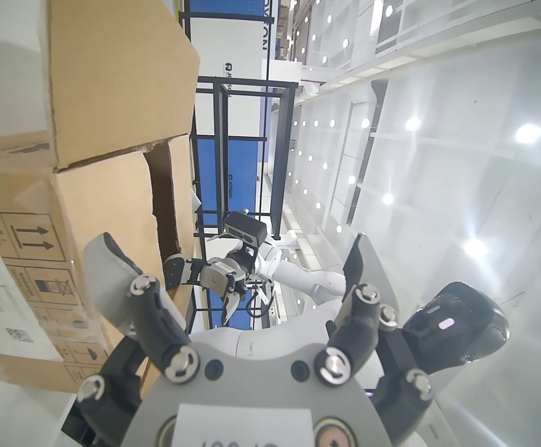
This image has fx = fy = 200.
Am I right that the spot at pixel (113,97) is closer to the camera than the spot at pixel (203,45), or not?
yes

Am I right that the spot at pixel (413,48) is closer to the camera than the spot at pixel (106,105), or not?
no

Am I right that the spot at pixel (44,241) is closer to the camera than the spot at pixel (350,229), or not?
yes

